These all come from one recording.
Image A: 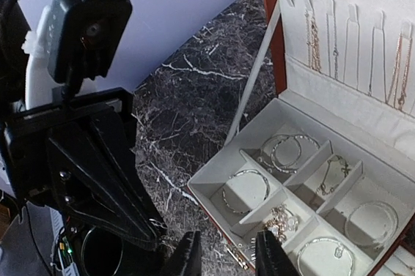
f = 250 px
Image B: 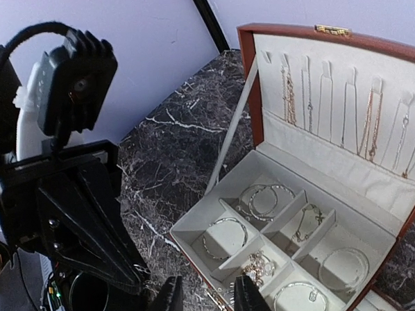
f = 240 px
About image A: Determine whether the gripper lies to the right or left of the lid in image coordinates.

Left

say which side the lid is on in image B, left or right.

Right

